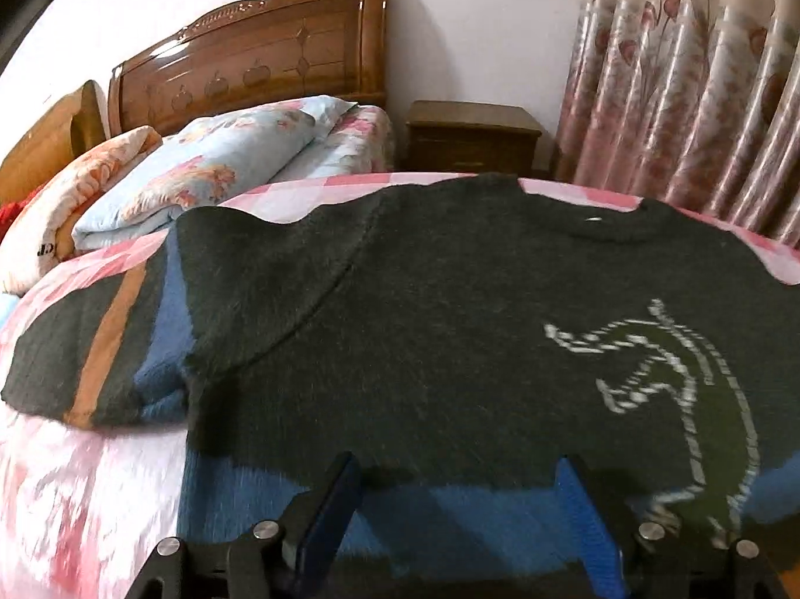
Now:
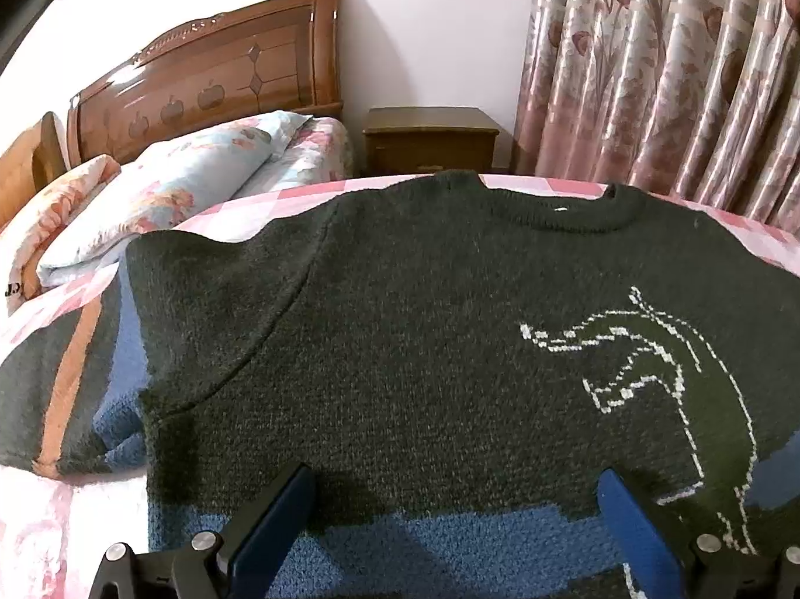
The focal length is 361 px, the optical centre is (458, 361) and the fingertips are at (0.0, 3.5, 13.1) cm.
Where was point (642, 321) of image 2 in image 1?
[660, 332]
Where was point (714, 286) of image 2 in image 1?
[734, 305]
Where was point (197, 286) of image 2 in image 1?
[246, 261]
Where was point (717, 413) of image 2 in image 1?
[721, 425]
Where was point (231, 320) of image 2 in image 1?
[278, 295]
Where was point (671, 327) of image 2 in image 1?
[687, 341]
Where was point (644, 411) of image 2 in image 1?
[652, 415]
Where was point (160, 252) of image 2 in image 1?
[211, 227]
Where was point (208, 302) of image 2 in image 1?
[257, 277]
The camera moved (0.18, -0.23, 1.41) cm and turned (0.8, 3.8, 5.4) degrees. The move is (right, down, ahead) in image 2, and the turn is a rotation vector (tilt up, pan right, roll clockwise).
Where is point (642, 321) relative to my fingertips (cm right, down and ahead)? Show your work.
Match in image 1: (660, 332)
Lens distortion: too large to triangulate
Depth by eye ≈ 16.9 cm
Right of the camera ≈ 9.6 cm
Down from the camera ≈ -2.1 cm
From the fingertips = (right, down, depth) − fingertips = (9.6, -2.1, 16.9) − (0.0, 3.5, 13.1) = (9.6, -5.6, 3.8) cm
Between the fingers? no
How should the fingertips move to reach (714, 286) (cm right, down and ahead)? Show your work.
Match in image 1: (734, 305)
Lens distortion: too large to triangulate
Depth by eye ≈ 19.5 cm
Right of the camera ≈ 17.4 cm
Down from the camera ≈ -5.1 cm
From the fingertips = (right, down, depth) − fingertips = (17.4, -5.1, 19.5) − (0.0, 3.5, 13.1) = (17.4, -8.6, 6.4) cm
Between the fingers? no
